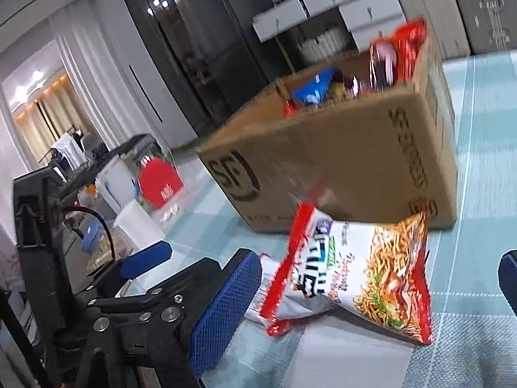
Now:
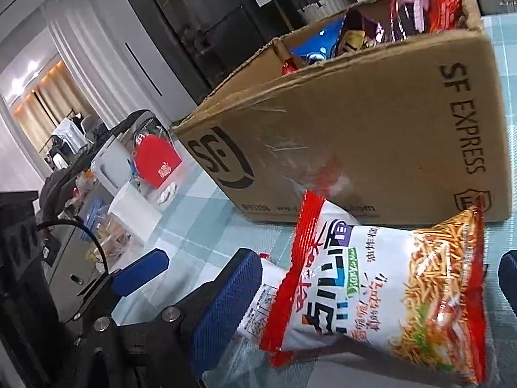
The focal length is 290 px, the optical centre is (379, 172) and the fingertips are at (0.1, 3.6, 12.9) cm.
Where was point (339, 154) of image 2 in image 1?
[326, 175]
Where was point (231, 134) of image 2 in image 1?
[245, 157]
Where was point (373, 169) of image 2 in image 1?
[350, 185]
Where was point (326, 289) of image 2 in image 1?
[312, 264]
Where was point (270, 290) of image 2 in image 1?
[269, 277]
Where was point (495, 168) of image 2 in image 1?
[435, 182]
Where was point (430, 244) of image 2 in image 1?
[385, 234]
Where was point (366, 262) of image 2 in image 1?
[341, 246]
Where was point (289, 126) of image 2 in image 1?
[290, 153]
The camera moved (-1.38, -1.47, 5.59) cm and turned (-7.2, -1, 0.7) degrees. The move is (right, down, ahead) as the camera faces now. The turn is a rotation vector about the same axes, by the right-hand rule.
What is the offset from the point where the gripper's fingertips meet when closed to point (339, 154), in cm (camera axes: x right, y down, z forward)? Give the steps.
Same point in image 1: (326, 175)
Lens distortion: too large to triangulate
Depth by eye ~ 13.8 cm
Right of the camera = (x - centre x) * depth / focal length = (339 - 379) * 13.8 / 290 = -1.9 cm
Down from the camera = (y - centre y) * depth / focal length = (154 - 172) * 13.8 / 290 = -0.9 cm
Offset = (right, down, depth) - fingertips = (-1.9, -0.9, 13.8) - (0.1, 3.6, 12.9) = (-2.0, -4.5, 0.9) cm
Is that point where the fingertips would close? no
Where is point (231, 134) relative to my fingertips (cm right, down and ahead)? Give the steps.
Same point in image 1: (245, 157)
Lens distortion: too large to triangulate
Depth by eye ~ 15.4 cm
Right of the camera ~ -8.8 cm
Down from the camera ~ -2.2 cm
Offset = (right, down, depth) - fingertips = (-8.8, -2.2, 15.4) - (0.1, 3.6, 12.9) = (-8.9, -5.8, 2.5) cm
Is that point where the fingertips would close? no
